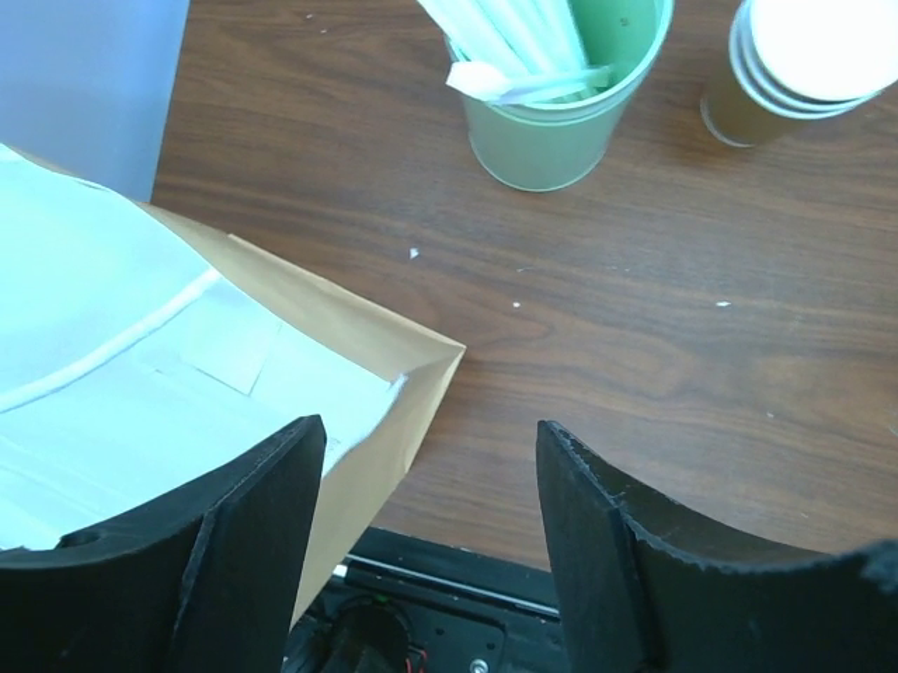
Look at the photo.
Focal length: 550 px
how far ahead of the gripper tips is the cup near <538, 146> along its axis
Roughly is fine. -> 21 centimeters
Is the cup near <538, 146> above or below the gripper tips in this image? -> Above
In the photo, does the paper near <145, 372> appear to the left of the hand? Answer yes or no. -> Yes
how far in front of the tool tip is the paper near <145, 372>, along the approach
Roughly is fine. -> 19 centimeters
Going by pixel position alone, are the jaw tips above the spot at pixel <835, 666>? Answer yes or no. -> Yes
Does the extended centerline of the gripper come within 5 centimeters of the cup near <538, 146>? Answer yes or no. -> No
